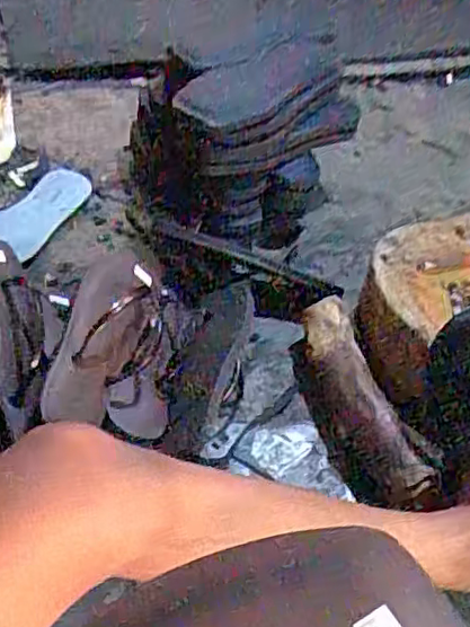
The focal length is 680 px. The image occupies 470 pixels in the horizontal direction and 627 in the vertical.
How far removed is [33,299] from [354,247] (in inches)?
18.07

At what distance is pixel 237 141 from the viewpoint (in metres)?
0.906

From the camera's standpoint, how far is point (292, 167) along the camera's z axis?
968mm

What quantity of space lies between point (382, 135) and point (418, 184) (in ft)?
0.419

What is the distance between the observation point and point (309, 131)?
0.993 meters

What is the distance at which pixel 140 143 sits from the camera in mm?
979

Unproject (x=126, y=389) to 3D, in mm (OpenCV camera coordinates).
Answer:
(-105, 74, 646)

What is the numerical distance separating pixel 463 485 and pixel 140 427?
291 mm

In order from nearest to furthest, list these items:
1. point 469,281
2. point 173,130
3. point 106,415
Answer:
point 106,415
point 469,281
point 173,130

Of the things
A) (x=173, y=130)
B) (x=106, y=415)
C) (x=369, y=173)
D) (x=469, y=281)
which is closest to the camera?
(x=106, y=415)

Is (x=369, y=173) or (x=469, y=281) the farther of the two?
(x=369, y=173)

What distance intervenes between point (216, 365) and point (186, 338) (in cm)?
4.4

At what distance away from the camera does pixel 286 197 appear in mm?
959

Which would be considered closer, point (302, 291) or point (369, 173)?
point (302, 291)

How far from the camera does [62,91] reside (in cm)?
108.7

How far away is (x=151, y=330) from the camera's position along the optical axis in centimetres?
68.7

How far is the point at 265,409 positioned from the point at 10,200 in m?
0.475

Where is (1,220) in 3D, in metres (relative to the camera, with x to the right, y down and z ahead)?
(-0.298, -0.116, 0.869)

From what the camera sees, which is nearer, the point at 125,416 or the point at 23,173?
the point at 125,416

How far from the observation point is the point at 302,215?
973 millimetres

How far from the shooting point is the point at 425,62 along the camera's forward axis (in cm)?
141.9

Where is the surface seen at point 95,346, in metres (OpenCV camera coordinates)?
(-0.132, 0.032, 0.635)

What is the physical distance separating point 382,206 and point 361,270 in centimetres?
14.5
